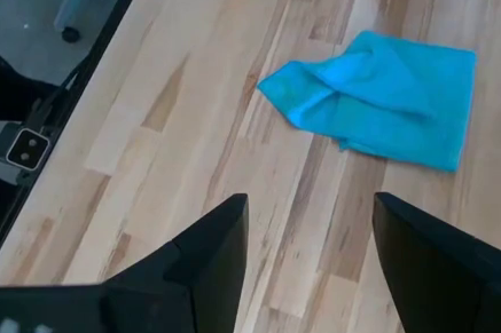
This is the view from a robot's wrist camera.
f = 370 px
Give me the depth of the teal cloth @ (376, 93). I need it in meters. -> Roughly 0.419m from the viewpoint.
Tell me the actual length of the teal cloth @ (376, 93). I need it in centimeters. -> Around 23.1cm, longest side.
